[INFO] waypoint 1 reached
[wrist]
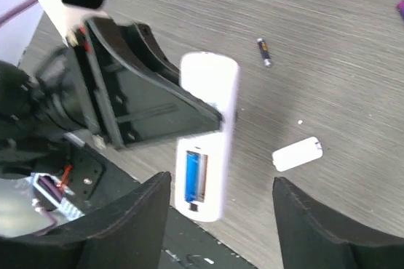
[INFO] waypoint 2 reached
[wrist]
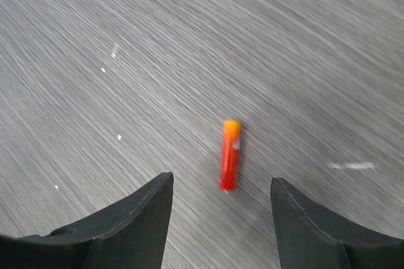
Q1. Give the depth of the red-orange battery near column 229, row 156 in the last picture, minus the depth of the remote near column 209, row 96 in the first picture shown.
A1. -0.039 m

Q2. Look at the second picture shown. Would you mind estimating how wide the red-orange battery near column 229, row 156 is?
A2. 0.011 m

